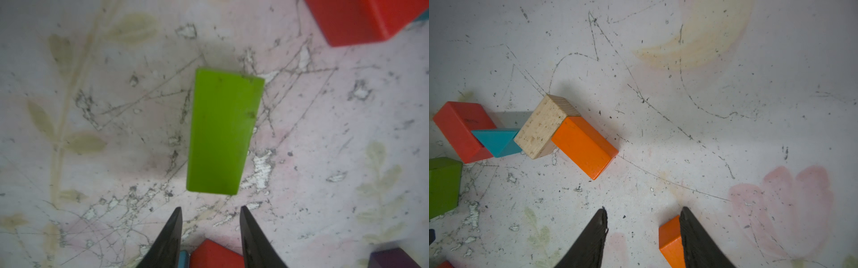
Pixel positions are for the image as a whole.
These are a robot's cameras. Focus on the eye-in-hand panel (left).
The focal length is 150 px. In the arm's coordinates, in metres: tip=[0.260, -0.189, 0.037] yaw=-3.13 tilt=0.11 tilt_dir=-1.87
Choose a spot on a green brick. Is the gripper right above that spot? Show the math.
Green brick: pixel (222, 132)
Where the gripper would land: (210, 186)
Gap right in the image: about 0.006 m
Gap up in the image: about 0.054 m
Image right, in the arm's axes = (cos(yaw), sin(yaw)) = (cos(-3.13), sin(-3.13)) = (-1.000, -0.012)
Image up, in the arm's axes = (-sin(yaw), cos(yaw)) = (0.012, -1.000)
Move = gap right * image right + gap up * image up = 0.006 * (-1.000, -0.012) + 0.054 * (0.012, -1.000) = (-0.005, -0.054) m
Goal = tip + move = (0.260, -0.189) + (-0.005, -0.054) = (0.255, -0.243) m
Distance to move = sqrt((-0.005)^2 + (-0.054)^2) = 0.054 m
Lined up (within 0.02 m)? 0.054 >= 0.02, so no
